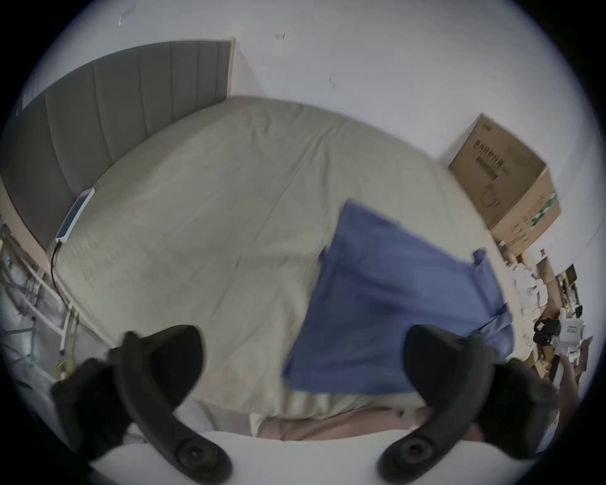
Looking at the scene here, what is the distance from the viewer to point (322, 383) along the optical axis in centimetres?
16.4

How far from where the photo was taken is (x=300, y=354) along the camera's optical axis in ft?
0.596

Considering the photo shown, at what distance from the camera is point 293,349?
0.604 feet

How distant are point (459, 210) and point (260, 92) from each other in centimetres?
118.1

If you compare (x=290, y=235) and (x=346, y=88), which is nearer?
(x=290, y=235)

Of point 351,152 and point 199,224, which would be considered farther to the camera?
point 351,152

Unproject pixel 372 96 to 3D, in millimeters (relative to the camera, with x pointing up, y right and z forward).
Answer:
(813, 386, 725)

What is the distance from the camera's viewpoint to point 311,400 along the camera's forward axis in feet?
0.497

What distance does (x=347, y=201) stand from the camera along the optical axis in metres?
0.358

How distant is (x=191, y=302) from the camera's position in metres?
0.186

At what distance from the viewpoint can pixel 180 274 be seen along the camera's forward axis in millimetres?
202

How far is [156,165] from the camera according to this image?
1.039ft

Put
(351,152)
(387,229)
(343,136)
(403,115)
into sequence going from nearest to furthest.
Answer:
(387,229), (351,152), (343,136), (403,115)

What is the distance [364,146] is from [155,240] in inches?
26.73

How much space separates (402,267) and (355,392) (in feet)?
0.720

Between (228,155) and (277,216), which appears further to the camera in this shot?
(228,155)

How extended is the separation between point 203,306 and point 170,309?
4.6 cm

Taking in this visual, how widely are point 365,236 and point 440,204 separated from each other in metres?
0.416

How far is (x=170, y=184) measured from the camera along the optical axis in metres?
0.291

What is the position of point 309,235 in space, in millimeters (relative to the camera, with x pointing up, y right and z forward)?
(12, 10, 287)

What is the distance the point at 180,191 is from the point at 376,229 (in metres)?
0.389

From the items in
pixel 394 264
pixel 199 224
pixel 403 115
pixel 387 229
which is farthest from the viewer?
pixel 403 115

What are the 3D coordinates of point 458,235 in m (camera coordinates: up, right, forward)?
(0.026, 0.483, 0.421)
